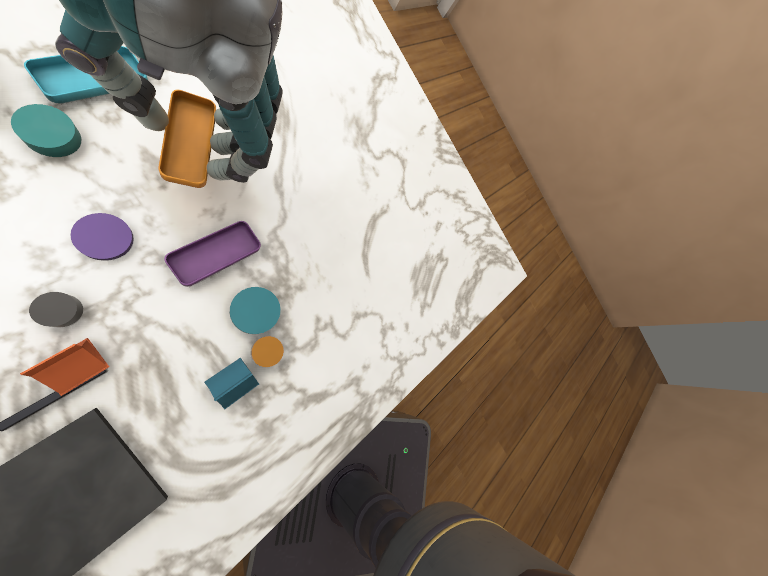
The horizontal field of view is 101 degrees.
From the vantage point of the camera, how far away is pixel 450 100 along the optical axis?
2.103m

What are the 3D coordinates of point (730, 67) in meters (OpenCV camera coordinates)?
(1.594, -1.014, 1.452)

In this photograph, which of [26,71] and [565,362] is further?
[565,362]

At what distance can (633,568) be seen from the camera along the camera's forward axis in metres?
1.753

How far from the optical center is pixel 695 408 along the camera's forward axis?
2338mm

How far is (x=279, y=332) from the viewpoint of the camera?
1.601 feet

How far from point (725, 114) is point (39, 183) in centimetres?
248.6

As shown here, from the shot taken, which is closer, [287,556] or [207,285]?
[207,285]

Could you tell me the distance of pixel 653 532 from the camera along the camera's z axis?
184.2cm

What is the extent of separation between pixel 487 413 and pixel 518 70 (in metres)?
2.190

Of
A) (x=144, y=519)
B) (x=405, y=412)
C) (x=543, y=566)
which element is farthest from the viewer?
(x=405, y=412)

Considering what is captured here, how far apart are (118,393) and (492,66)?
2.666 metres

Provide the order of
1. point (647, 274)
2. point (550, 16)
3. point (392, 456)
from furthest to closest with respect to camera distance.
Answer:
point (647, 274), point (550, 16), point (392, 456)

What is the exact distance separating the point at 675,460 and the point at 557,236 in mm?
1692

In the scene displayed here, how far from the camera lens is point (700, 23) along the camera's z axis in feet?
4.751

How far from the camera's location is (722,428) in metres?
2.121

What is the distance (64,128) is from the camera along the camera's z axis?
0.390m

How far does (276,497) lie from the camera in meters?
0.450

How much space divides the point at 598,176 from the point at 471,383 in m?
1.583

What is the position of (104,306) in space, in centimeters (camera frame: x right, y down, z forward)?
(-35.2, 2.3, 39.8)

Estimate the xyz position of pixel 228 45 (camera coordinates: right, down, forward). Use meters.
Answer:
(-0.118, -0.183, 0.239)

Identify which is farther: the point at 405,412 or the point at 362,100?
the point at 405,412

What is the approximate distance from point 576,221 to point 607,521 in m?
2.003
